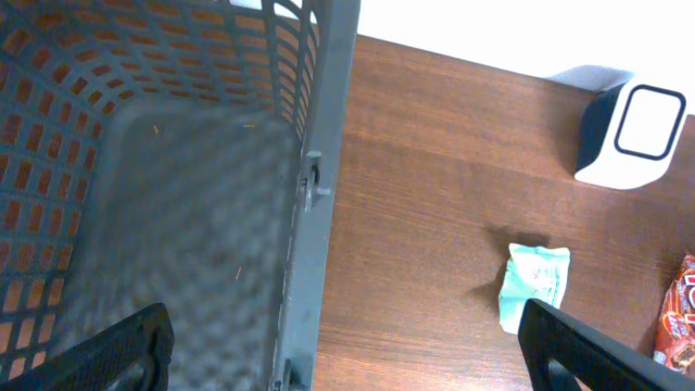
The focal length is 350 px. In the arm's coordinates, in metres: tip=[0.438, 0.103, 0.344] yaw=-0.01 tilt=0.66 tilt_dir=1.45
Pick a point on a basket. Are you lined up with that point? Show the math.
Basket: at (172, 98)
Spot straight below the gripper: (323, 278)
Error right in the picture ≈ -0.194 m
Error up in the picture ≈ 0.218 m
Picture right, in the arm's axes = (cos(yaw), sin(yaw)) = (cos(-0.01), sin(-0.01)) = (1.000, -0.010)
Picture up, in the arm's axes = (-sin(yaw), cos(yaw)) = (0.010, 1.000)
Move = error right × picture right + error up × picture up = -0.194 × (1.000, -0.010) + 0.218 × (0.010, 1.000) = (-0.192, 0.220) m
New position = tip + move = (0.438, 0.103) + (-0.192, 0.220) = (0.246, 0.323) m
Distance to move = √((-0.192)² + 0.220²) = 0.292 m
Lined up (within 0.02 m)? 0.292 ≥ 0.02, so no
